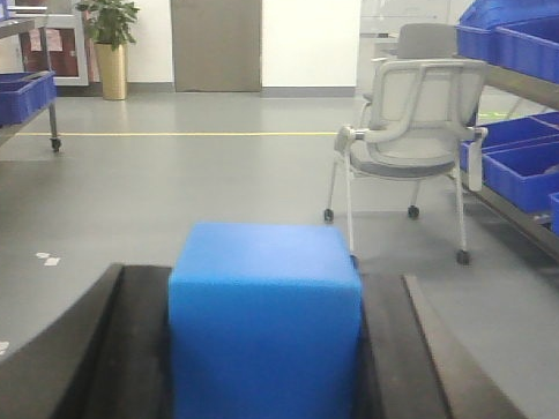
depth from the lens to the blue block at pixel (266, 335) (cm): 9.4
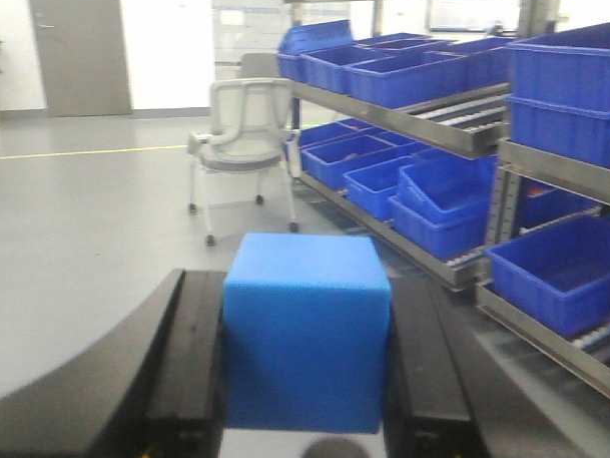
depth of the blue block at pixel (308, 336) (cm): 9.4
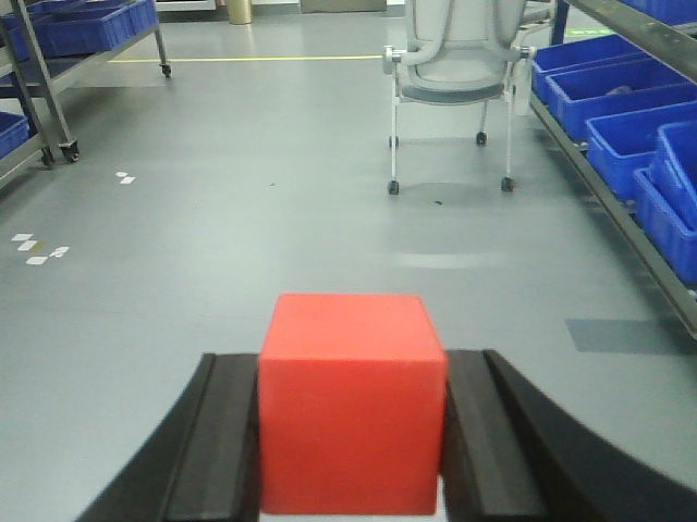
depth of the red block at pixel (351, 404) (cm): 10.8
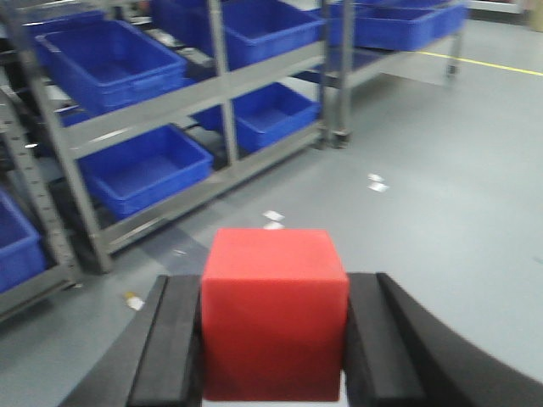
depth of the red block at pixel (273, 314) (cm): 9.6
